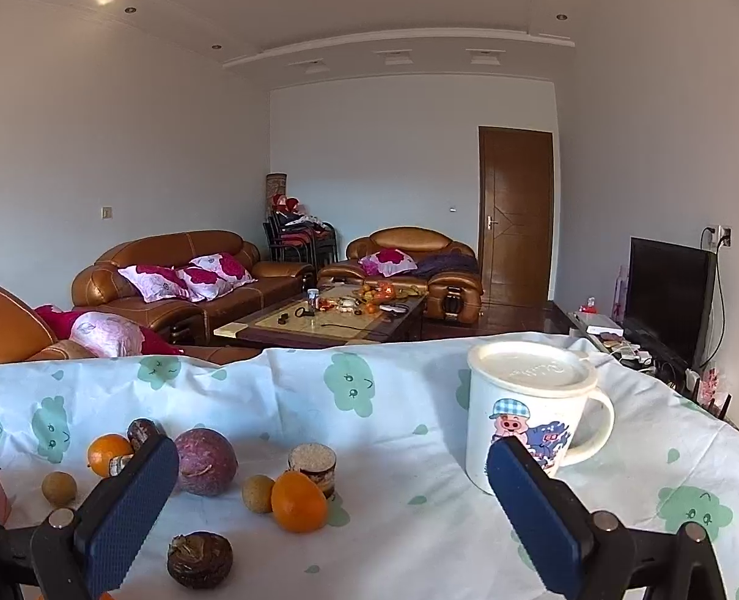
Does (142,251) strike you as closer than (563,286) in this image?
Yes

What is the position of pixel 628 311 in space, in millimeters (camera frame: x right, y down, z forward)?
(1399, 29, 1676)

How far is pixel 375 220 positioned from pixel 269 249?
128.1 centimetres

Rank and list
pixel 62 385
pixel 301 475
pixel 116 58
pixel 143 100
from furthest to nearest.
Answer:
pixel 143 100
pixel 116 58
pixel 62 385
pixel 301 475

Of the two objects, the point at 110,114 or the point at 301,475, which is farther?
the point at 110,114

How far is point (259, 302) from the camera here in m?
2.773

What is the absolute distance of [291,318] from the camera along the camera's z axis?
1.841 metres

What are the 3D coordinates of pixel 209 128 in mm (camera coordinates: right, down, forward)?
(-1599, -1822, 3365)

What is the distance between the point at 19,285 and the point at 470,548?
8.843ft

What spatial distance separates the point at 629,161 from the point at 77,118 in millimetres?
3993

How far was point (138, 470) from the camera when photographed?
0.234ft

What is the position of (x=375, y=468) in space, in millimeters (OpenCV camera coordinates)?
(7, 129, 269)

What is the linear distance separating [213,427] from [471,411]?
0.203 metres

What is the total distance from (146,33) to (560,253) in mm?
4794

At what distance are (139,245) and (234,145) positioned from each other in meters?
1.903

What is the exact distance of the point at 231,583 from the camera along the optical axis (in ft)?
0.492

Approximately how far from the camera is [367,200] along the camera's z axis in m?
4.349

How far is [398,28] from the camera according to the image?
118.98 inches

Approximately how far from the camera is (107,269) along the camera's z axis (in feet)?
6.897

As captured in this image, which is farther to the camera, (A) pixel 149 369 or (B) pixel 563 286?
(B) pixel 563 286

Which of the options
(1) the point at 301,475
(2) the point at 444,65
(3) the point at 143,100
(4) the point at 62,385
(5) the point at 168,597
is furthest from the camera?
(2) the point at 444,65

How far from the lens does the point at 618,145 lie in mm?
2278

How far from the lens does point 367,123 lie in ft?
13.774
